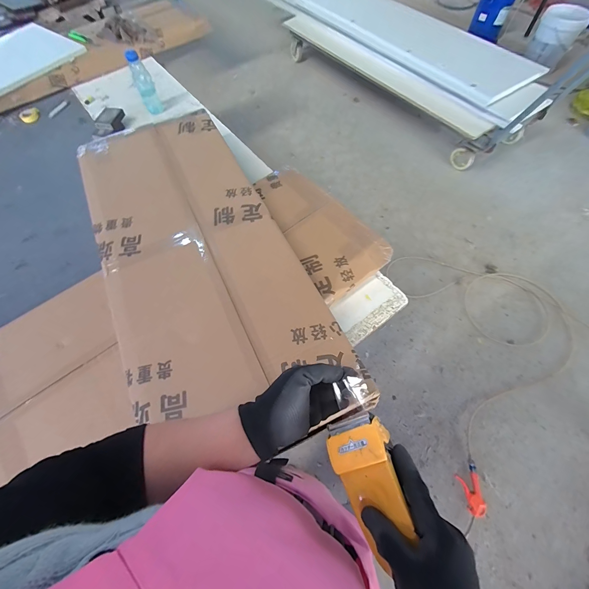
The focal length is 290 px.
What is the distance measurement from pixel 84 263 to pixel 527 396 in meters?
1.79

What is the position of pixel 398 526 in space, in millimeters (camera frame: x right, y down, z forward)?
(104, 232, 285)

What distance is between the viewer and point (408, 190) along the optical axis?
1.90 metres

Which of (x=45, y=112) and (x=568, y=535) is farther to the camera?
(x=45, y=112)

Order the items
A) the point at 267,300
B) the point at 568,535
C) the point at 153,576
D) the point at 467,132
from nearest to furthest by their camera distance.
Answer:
the point at 153,576 < the point at 267,300 < the point at 568,535 < the point at 467,132

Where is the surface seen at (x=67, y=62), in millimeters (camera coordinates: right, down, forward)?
(-1102, -1126, 1387)

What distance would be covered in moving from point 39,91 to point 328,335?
1730 millimetres

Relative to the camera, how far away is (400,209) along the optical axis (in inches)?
71.11

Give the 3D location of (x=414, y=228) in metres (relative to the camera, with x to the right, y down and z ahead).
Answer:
(0.733, -0.402, 1.739)

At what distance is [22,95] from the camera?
4.143 feet

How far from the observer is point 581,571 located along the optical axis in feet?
3.28

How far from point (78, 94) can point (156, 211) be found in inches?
43.52

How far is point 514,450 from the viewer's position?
3.803 feet

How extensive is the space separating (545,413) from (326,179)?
177.0 cm

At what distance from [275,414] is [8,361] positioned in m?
0.67

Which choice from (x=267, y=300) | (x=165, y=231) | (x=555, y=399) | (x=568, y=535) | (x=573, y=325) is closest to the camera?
(x=267, y=300)

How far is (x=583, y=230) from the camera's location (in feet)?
5.52

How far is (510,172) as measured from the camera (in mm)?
2013

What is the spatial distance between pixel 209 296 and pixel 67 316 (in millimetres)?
349

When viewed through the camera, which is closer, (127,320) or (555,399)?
(127,320)

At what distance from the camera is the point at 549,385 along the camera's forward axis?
4.155ft

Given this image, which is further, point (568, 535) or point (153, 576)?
point (568, 535)

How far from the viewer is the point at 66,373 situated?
0.61 meters
